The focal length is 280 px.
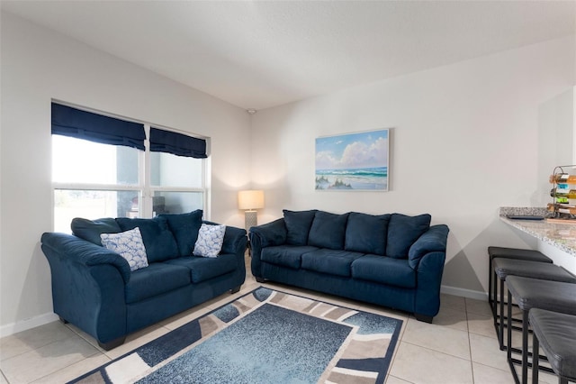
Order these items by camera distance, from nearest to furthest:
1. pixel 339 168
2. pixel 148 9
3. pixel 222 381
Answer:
pixel 222 381, pixel 148 9, pixel 339 168

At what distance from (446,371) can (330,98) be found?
3418 mm

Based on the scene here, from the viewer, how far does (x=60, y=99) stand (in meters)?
2.60

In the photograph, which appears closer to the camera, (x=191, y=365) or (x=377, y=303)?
(x=191, y=365)

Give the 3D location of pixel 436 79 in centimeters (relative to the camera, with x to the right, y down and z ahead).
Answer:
(176, -133, 326)

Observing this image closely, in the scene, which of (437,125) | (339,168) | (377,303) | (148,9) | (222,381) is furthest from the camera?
(339,168)

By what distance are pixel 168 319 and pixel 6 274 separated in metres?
1.36

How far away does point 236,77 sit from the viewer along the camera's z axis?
3512 mm

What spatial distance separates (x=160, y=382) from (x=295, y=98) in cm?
378

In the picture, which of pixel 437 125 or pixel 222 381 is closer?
pixel 222 381

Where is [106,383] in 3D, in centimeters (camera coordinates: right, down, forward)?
(-111, 117, 169)

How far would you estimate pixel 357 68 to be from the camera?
10.7ft

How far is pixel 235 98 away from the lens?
14.0 feet

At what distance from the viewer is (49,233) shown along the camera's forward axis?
240cm

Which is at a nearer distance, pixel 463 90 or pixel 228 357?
pixel 228 357

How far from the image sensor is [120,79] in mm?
3043

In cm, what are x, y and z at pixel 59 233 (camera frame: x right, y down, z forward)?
(-203, 36, 245)

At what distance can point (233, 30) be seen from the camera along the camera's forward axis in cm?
250

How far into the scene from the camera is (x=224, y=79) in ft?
11.7

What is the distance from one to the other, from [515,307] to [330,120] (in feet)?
10.0

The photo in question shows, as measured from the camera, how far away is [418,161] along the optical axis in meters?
3.39

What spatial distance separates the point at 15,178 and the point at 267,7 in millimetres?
2543

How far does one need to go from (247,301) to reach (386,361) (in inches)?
59.9
